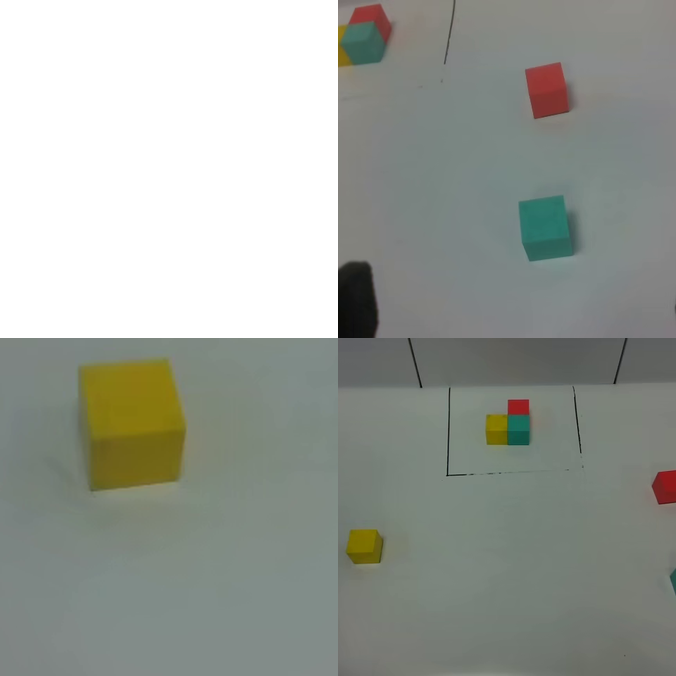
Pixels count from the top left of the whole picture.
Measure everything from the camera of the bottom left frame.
> In this picture, how far from the camera is the surface at [307, 575]? Reply in plain English.
That's 15.4 inches.
> The surface at [96, 371] — depth? Reply in plain English.
Roughly 15.4 inches from the viewpoint.
> Let me know whether the surface at [47, 651] is farther from the camera than 6.1 inches.
yes
> How far away from the viewer does the surface at [305, 526] sit? Reply in plain English.
That's 15.9 inches.
> Find the real distance, not the image one, between the surface at [96, 371] and the surface at [305, 526]. Reply in plain English.
They're about 4.3 inches apart.
> camera to the surface at [211, 395] distance pls
Reply in plain English.
I'd estimate 17.2 inches.
